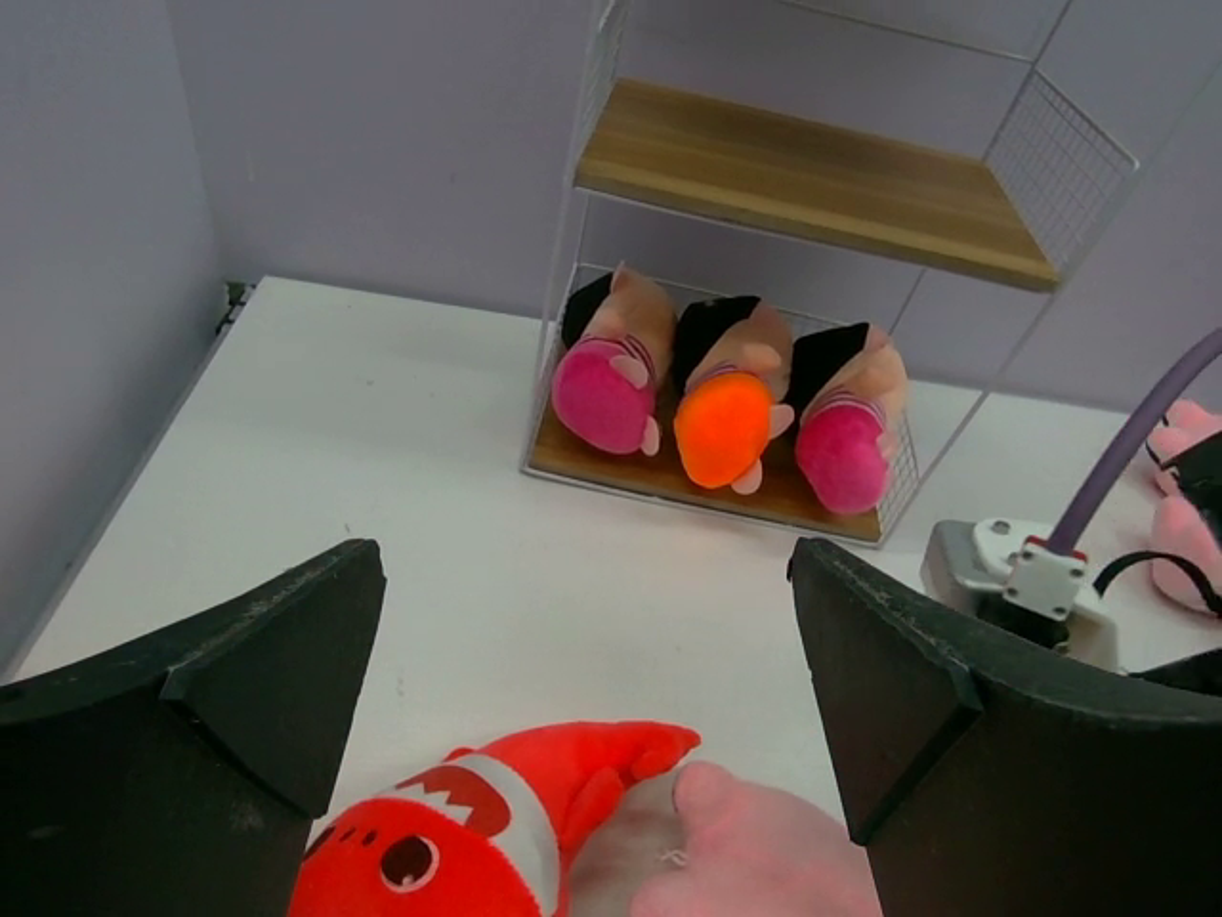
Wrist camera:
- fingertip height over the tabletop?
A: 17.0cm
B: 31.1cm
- B
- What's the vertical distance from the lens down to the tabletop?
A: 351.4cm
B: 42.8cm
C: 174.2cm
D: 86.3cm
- B
